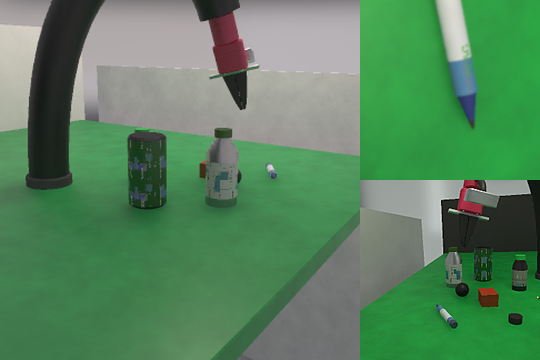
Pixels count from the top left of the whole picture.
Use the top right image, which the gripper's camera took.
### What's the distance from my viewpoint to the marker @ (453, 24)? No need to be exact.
227 millimeters

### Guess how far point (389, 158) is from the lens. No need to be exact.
239 millimeters

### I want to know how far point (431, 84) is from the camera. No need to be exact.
242 millimeters

